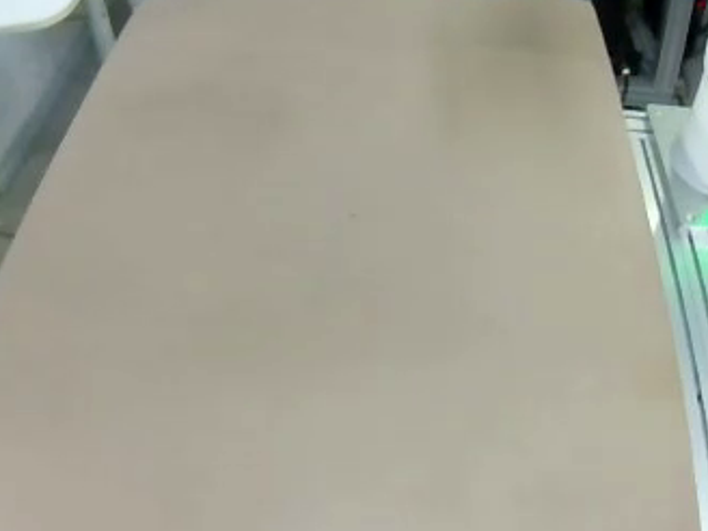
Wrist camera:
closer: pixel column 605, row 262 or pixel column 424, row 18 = pixel column 605, row 262
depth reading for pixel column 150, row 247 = 70.5 centimeters
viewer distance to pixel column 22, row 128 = 239.0 centimeters
